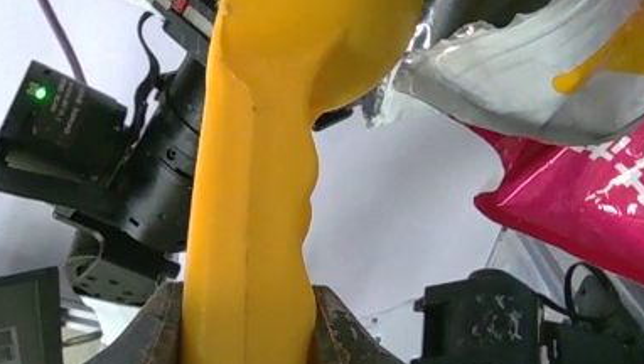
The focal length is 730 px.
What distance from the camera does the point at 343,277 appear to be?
86.1 centimetres

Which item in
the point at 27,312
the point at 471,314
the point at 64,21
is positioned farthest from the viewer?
the point at 27,312

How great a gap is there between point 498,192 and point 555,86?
0.076 metres

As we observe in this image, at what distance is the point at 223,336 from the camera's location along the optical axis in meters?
0.113

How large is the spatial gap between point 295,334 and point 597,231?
17.6 centimetres

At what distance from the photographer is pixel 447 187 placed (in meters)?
0.818

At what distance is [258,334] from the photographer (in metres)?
0.114

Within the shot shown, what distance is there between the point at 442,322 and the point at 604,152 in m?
0.271

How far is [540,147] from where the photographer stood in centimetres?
25.1

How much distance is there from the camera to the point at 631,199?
24.7 cm

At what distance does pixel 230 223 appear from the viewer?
0.411ft

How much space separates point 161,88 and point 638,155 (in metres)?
0.227

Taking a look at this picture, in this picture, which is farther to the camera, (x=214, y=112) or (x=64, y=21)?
(x=64, y=21)

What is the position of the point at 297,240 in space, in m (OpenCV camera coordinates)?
(-0.005, 0.010, 0.127)

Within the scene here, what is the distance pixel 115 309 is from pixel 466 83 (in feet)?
1.103

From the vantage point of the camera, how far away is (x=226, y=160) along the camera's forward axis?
132mm

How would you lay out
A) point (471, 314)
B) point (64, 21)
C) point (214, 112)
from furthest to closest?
point (64, 21) > point (471, 314) > point (214, 112)

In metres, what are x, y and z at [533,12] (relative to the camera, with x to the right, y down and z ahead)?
(0.045, -0.037, 0.164)

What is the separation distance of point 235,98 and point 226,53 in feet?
0.036

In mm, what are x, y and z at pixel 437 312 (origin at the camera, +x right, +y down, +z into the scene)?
(78, 90, 503)

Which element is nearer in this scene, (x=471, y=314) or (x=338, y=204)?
(x=471, y=314)

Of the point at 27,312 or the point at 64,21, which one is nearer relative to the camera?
the point at 64,21

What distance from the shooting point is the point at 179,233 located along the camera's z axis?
0.375 meters
